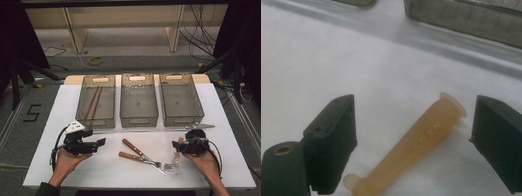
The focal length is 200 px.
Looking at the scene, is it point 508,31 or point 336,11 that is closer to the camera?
point 508,31

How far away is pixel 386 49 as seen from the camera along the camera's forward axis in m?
0.160

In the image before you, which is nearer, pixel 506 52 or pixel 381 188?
pixel 381 188

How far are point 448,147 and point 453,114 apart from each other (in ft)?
0.070

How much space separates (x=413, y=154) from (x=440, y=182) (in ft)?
0.073

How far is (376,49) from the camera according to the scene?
0.161 metres

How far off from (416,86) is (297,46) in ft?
0.358

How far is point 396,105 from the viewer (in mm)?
141

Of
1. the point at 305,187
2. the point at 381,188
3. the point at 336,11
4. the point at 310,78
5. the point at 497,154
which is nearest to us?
the point at 305,187

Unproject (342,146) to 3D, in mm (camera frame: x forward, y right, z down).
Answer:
(79, -19, 19)

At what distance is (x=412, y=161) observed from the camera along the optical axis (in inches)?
4.80

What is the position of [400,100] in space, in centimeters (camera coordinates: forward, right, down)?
(14.2, 0.6, 0.2)

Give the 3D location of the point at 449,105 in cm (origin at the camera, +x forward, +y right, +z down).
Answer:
(13.3, 3.9, 0.5)

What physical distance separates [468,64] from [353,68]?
8.6cm

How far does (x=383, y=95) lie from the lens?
0.477 ft

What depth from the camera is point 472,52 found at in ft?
0.481

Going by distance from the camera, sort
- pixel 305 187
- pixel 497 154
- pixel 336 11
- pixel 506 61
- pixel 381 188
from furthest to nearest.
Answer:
pixel 336 11 > pixel 506 61 > pixel 381 188 > pixel 497 154 > pixel 305 187

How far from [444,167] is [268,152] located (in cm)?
9.4

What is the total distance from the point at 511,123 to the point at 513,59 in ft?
0.295

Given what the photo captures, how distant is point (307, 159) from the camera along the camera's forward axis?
0.067 meters

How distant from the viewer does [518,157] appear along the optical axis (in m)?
0.067

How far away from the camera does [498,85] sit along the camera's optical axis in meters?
0.135

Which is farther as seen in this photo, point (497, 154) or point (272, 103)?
point (272, 103)
